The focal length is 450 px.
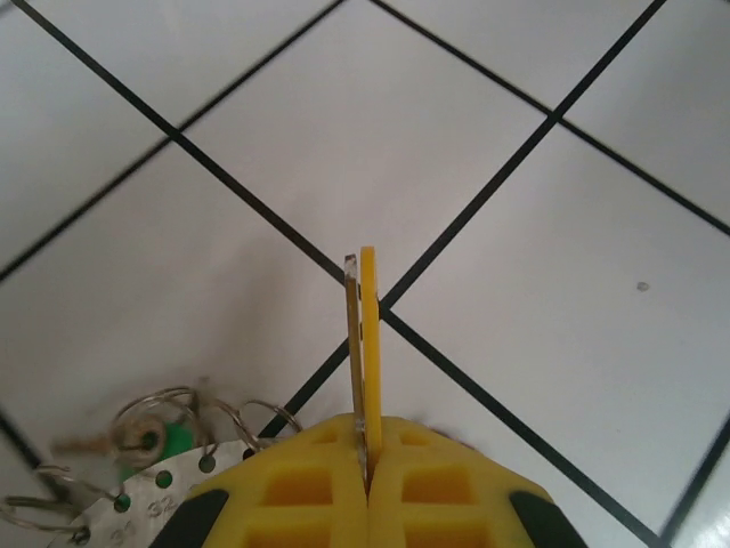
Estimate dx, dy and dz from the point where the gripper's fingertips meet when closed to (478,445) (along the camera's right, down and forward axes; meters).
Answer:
(0.032, 0.014, 0.035)

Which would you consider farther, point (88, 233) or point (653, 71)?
point (653, 71)

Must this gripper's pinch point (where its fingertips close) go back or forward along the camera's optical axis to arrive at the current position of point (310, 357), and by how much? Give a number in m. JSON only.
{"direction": "forward", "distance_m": 0.044}

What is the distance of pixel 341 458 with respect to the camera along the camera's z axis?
0.074 metres

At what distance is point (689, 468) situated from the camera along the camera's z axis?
127 millimetres

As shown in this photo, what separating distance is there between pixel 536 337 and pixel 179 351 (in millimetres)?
110

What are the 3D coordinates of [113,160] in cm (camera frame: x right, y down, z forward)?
(-9.0, -4.2, 16.1)

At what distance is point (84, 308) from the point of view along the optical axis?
142 mm

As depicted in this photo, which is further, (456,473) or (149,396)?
(149,396)

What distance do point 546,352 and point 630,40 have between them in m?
0.136

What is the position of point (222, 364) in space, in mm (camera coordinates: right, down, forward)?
(-42, 27, 137)

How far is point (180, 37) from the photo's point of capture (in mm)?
180

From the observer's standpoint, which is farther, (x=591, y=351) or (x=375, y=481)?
(x=591, y=351)

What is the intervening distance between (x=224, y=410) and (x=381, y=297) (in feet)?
0.191

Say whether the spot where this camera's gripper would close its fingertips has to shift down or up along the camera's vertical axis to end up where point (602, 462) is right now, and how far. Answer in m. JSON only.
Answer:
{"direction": "down", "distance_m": 0.019}

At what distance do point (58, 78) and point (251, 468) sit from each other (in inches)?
7.04

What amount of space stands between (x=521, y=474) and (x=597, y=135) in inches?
4.79

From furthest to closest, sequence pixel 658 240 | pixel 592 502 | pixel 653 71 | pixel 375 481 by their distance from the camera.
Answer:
pixel 653 71
pixel 658 240
pixel 592 502
pixel 375 481

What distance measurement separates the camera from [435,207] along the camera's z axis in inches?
6.09

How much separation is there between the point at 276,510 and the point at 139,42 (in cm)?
18.9

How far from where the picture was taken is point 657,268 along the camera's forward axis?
0.483 feet

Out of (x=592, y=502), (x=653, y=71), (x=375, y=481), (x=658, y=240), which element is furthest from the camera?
(x=653, y=71)

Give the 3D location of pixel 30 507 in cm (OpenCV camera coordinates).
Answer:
(-9.2, 6.4, 12.3)

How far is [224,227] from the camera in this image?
152mm

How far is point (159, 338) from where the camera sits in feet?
0.457

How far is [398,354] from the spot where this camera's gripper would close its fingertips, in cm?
4.6

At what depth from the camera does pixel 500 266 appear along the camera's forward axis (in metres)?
0.148
